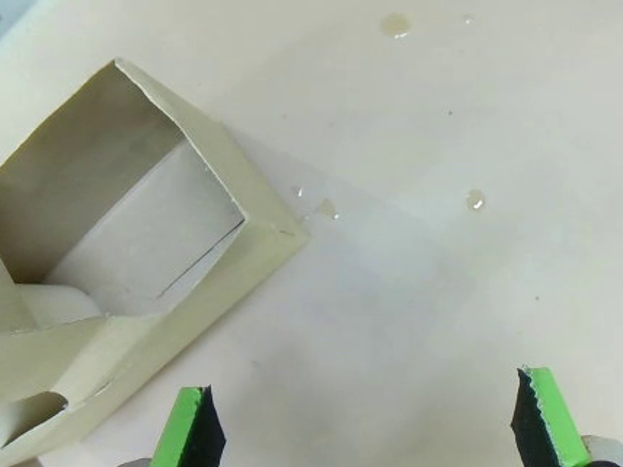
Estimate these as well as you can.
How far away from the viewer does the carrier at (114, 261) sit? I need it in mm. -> 270
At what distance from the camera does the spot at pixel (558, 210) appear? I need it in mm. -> 222
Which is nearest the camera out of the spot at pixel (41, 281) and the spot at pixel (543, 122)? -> spot at pixel (543, 122)
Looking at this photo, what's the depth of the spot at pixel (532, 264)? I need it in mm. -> 223
